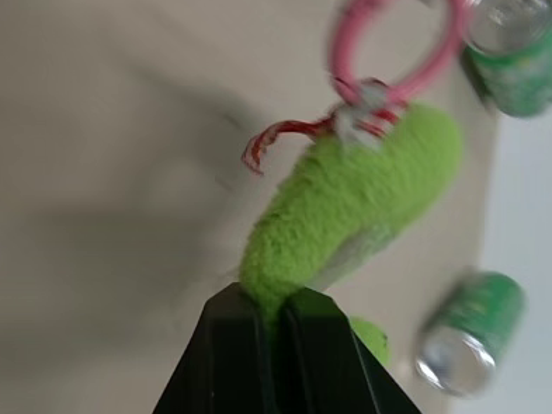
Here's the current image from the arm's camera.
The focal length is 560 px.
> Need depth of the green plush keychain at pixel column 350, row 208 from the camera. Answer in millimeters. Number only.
92
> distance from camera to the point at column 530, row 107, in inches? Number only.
17.5
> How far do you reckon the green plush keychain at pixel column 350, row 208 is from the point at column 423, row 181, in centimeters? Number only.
1.3
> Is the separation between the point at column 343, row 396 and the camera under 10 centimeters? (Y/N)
Y.
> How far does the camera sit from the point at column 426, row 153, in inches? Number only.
3.8
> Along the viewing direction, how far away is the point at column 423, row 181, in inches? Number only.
3.8
